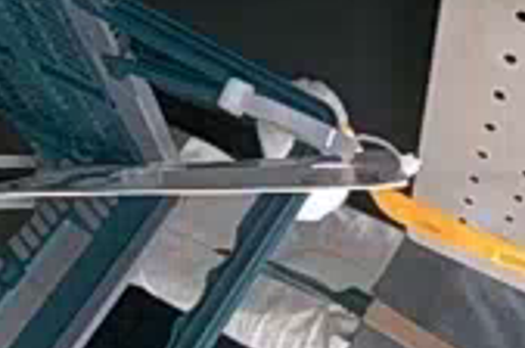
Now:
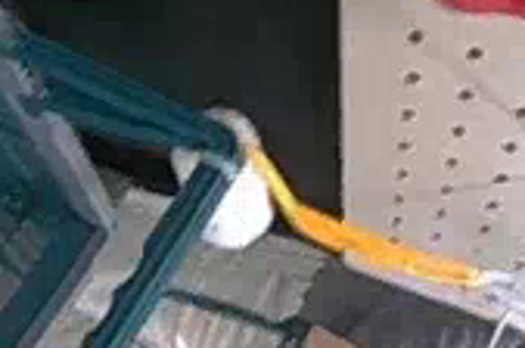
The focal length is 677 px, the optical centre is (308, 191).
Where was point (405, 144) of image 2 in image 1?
[491, 125]
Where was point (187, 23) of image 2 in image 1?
out of view
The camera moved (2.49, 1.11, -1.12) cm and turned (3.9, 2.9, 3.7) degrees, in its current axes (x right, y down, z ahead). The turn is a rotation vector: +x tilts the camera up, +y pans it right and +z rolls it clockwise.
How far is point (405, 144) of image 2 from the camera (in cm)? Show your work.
In image 1: (491, 125)
Lens distortion: small
Corrected for the turn = (491, 125) rotated by (-3.9, -2.9, -3.7) degrees = (451, 161)
Disparity in x = 451 - 405 = 46 px
Pixels from centre = 451 - 308 = 143 px
Depth = (focal length · move right - pixels from centre · move ahead) / disparity = (677 · 2.49 - 143 · (-1.12)) / 46 = (1685.73 - (-160.16)) / 46 = 1845.89 / 46 = 40.1 cm
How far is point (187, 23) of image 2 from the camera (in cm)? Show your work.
In image 1: out of view, so can't triangulate
Estimated depth ≈ 42.3 cm
